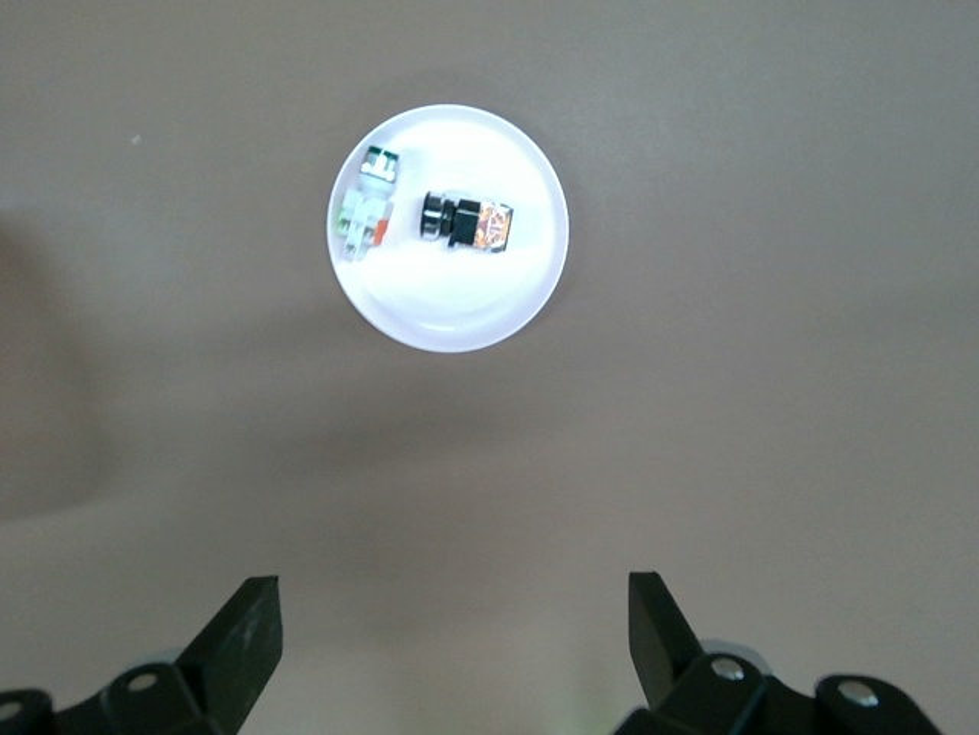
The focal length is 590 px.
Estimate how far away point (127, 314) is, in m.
0.49
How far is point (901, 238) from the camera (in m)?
0.47
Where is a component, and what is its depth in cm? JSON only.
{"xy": [363, 212], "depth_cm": 43.2}
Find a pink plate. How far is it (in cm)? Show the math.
Position in the image: (447, 314)
Edge pixels: (360, 141), (534, 315)
Size in pixels = sqrt((534 - 360)**2 + (315 - 141)**2) = 246 px
True size ~ 18.5 cm
Distance = focal length * true size / size in pixels = 590 * 18.5 / 246 = 44.4 cm
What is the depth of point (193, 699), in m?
0.10
